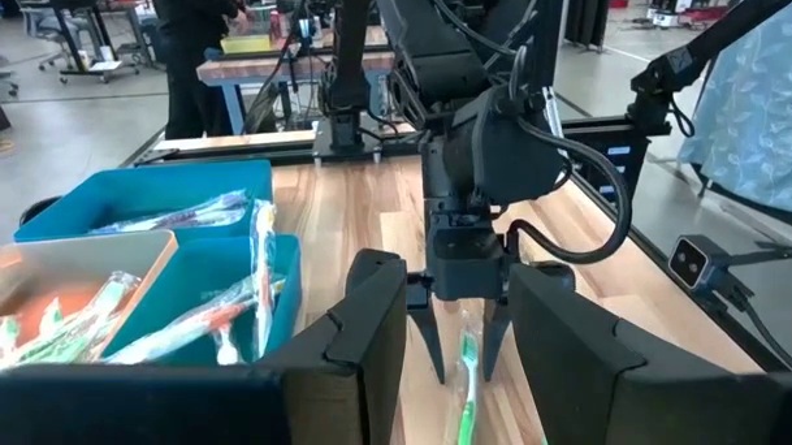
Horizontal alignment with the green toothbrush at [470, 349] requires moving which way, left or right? The answer is right.
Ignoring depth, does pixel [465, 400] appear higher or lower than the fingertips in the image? Pixel [465, 400] is lower in the image.
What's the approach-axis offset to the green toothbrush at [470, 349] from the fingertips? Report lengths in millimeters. Estimated 226 millimetres.
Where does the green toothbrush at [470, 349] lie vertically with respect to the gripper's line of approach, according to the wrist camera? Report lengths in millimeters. 193 millimetres down relative to the gripper axis.
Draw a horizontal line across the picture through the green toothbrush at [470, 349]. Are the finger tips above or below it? In the picture, the finger tips are above the green toothbrush at [470, 349].
